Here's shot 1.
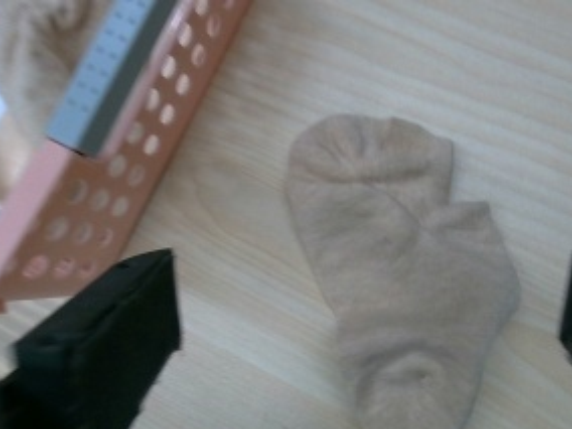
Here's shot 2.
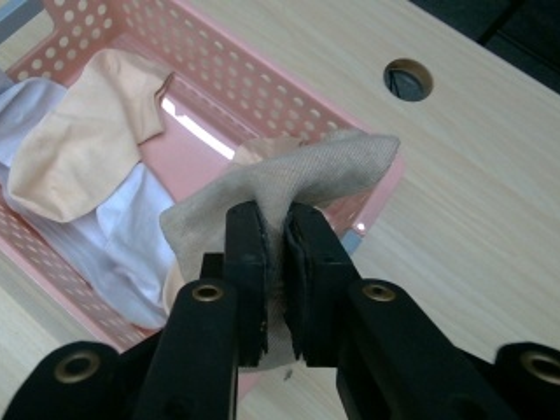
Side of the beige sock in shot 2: left.
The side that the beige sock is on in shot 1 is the right.
